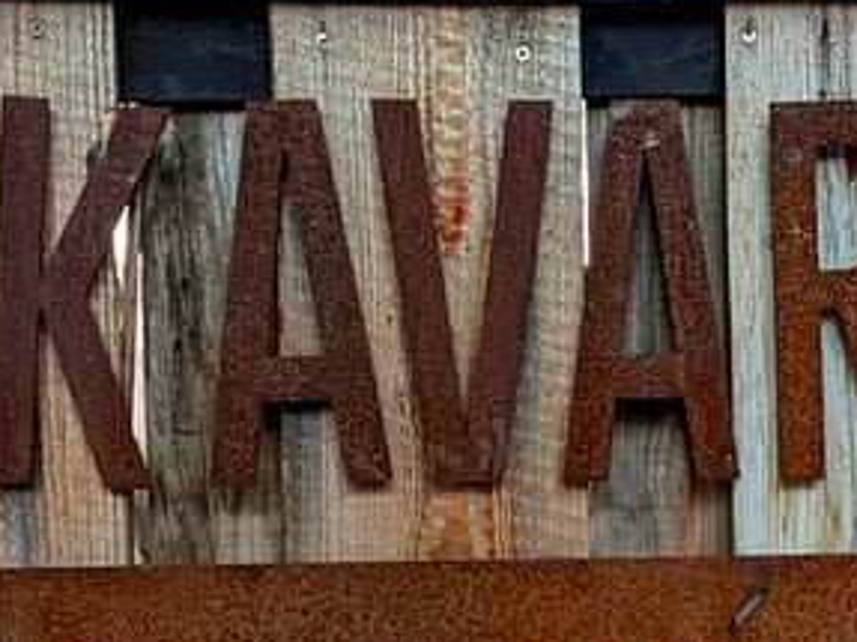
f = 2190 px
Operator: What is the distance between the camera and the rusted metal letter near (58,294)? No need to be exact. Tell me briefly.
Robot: Maybe 107 cm.
